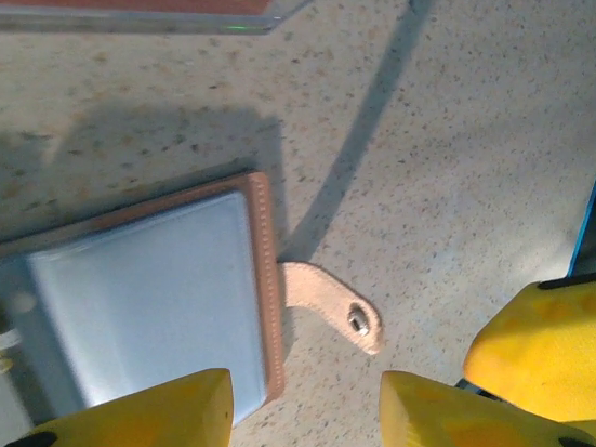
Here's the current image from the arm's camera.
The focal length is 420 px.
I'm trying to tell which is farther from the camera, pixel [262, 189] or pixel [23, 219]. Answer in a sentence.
Depth comparison of pixel [262, 189] and pixel [23, 219]: the farther is pixel [262, 189].
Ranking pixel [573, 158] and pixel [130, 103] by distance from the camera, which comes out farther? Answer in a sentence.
Depth comparison of pixel [573, 158] and pixel [130, 103]: the farther is pixel [573, 158].
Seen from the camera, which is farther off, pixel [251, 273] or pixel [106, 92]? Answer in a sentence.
From the camera's viewpoint, the farther of pixel [251, 273] and pixel [106, 92] is pixel [251, 273].
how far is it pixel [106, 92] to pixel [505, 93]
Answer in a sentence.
In the real scene, pixel [106, 92] and pixel [505, 93] are separated by 23.7 cm, point to point.
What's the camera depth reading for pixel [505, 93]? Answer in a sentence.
Measured from the camera, pixel [505, 93] is 25.9 cm away.
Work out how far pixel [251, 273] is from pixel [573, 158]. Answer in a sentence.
The Euclidean distance from pixel [251, 273] to pixel [573, 158] measures 38.0 cm.
